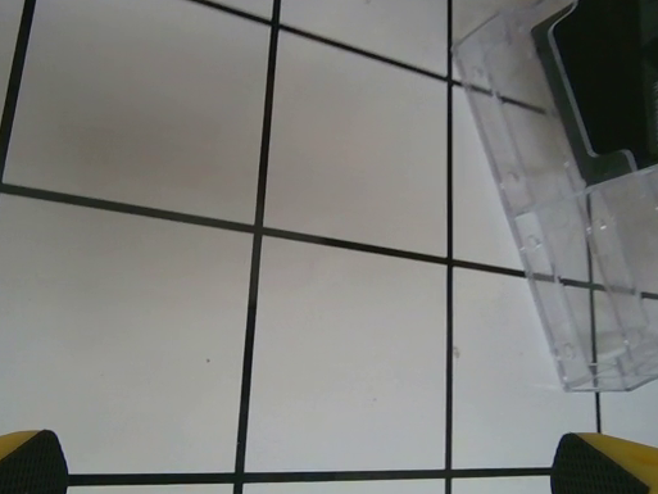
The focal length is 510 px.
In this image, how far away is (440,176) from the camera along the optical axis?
0.264m

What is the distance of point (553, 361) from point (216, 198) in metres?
0.194

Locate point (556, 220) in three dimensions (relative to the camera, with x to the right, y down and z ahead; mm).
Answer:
(127, -15, 292)

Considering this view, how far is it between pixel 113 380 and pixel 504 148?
23.0 centimetres

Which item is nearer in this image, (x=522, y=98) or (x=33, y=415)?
(x=33, y=415)

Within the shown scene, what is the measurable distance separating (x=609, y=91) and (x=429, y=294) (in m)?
0.137

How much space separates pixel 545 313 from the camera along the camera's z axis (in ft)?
0.904

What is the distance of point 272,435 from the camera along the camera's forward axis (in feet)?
0.656

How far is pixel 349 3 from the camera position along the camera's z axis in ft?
0.859

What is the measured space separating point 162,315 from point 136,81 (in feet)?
0.316

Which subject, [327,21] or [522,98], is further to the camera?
[522,98]

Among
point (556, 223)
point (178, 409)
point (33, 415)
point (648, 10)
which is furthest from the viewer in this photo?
point (556, 223)

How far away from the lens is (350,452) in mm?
213

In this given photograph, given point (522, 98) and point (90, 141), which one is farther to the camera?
point (522, 98)

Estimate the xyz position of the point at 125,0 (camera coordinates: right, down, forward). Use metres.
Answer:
(-0.085, -0.103, 0.212)

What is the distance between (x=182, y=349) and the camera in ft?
0.631

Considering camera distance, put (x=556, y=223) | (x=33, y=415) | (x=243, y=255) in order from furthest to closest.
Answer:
1. (x=556, y=223)
2. (x=243, y=255)
3. (x=33, y=415)

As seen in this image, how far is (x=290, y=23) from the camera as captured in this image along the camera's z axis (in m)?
0.244

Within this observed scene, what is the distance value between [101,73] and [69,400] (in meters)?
0.127

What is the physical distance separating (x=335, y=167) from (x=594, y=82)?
0.142 m

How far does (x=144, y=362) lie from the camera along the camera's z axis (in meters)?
0.185

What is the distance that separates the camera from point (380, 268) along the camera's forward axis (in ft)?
0.779

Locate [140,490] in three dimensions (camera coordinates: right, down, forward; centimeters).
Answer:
(-6.8, 8.8, 17.5)
